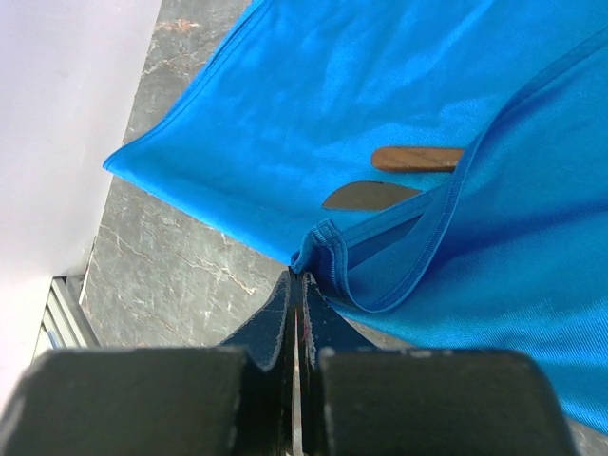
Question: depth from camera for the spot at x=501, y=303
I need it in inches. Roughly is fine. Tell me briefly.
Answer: From the lens, the spot at x=501, y=303 is about 6 in away.

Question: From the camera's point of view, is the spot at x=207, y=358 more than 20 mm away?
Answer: Yes

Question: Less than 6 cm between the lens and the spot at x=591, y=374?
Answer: No

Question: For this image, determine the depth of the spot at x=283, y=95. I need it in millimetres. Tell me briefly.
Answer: The z-distance from the camera to the spot at x=283, y=95 is 227 mm.

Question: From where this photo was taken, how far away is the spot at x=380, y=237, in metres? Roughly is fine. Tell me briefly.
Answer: The distance from the camera to the spot at x=380, y=237 is 0.17 m.

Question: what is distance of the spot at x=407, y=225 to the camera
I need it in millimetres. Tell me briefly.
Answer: Relative to the camera, the spot at x=407, y=225 sits at a depth of 165 mm.

